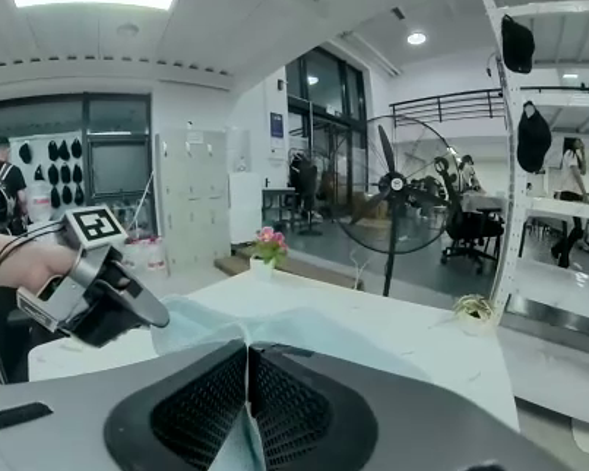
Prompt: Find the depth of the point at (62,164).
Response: 1.83 metres

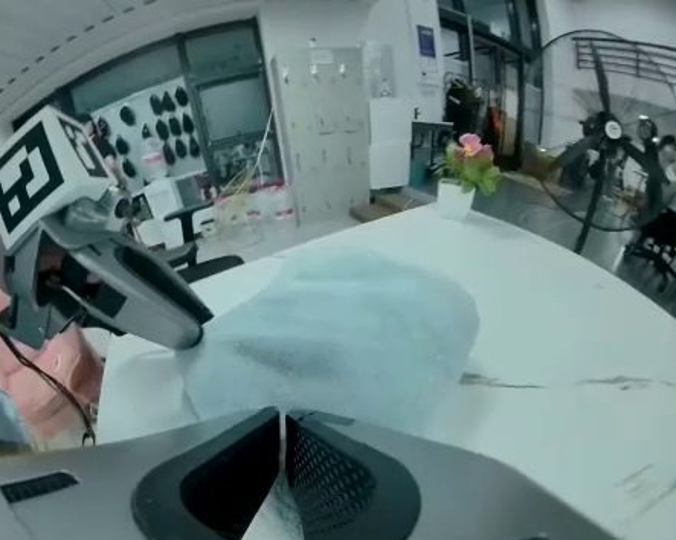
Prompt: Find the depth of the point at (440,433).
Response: 0.13 metres

